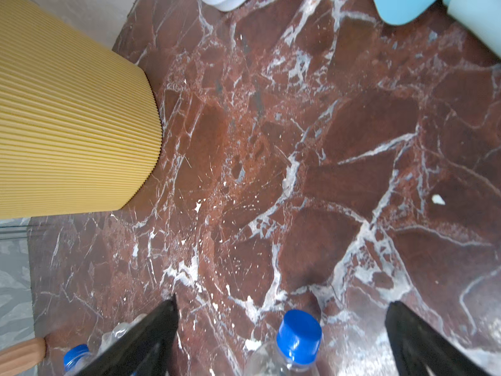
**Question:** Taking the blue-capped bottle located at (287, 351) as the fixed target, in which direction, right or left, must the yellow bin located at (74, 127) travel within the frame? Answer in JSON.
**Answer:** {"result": "right"}

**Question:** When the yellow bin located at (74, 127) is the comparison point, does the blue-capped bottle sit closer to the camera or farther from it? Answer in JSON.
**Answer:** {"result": "closer"}

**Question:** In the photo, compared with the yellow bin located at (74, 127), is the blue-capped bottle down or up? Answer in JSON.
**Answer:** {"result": "down"}

